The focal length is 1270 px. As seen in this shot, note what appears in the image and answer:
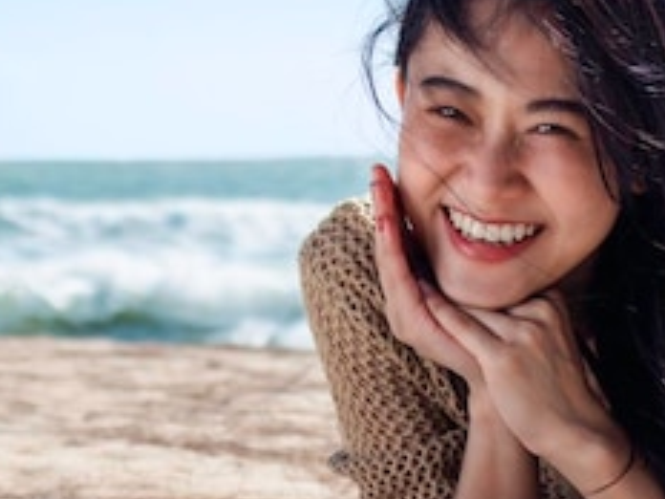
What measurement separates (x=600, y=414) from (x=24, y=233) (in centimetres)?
1445

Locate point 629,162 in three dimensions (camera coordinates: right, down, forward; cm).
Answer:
(47, -14, 206)

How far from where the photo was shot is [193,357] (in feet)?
23.1

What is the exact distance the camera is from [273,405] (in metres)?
5.35

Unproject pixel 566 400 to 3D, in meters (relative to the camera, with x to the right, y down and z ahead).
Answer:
(0.39, 0.25, 2.15)

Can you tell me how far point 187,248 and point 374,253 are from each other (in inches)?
451

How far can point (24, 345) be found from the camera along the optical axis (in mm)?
7390

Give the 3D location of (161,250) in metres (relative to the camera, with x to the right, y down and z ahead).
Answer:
(-1.83, 0.02, 13.56)

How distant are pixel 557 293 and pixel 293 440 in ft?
8.12

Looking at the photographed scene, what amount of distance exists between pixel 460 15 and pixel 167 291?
28.9 feet

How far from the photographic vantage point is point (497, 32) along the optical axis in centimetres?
204

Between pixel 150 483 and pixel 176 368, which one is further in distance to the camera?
pixel 176 368

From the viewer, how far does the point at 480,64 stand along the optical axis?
6.71ft

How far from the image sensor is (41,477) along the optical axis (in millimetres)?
3832

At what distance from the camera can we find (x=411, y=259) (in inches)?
93.1

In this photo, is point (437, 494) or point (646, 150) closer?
point (646, 150)

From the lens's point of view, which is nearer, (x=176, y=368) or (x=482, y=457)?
(x=482, y=457)

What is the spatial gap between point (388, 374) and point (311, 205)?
737 inches

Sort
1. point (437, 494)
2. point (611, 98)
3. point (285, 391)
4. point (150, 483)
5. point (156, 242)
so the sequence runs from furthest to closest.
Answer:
point (156, 242) > point (285, 391) > point (150, 483) > point (437, 494) > point (611, 98)

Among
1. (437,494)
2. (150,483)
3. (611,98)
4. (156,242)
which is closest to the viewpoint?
(611,98)

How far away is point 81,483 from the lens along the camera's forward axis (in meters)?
3.78

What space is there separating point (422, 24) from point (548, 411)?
686 mm

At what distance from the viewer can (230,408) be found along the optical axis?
523cm
